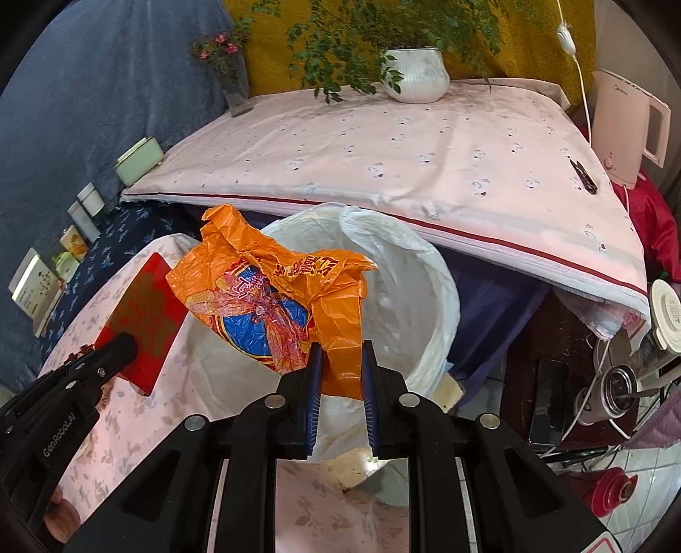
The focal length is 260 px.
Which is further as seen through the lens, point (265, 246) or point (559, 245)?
point (559, 245)

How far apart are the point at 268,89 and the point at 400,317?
1.155m

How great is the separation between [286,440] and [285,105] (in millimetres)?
934

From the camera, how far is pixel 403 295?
28.5 cm

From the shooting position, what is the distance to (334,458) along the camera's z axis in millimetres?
353

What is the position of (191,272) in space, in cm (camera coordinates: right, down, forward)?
(-10.3, -0.9, 15.8)

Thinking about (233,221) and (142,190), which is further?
(142,190)

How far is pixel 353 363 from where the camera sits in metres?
0.114

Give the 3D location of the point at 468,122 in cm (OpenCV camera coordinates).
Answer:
(22.6, -29.1, 36.4)

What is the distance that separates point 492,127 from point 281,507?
57.7 cm

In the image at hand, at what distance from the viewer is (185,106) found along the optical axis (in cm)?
79.8

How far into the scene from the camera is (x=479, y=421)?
0.205 feet

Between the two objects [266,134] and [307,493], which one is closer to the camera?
[307,493]

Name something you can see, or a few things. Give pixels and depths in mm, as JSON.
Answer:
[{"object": "white bag", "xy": [430, 272], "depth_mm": 216}, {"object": "green plant", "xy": [415, 75], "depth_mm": 405}, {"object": "crumpled orange plastic bag", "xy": [277, 294], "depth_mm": 148}]

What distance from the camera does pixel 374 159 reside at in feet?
1.048

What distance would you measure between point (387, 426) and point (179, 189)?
1.896 ft

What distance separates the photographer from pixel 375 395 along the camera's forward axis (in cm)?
8.1

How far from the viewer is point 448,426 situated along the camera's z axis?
2.47 inches
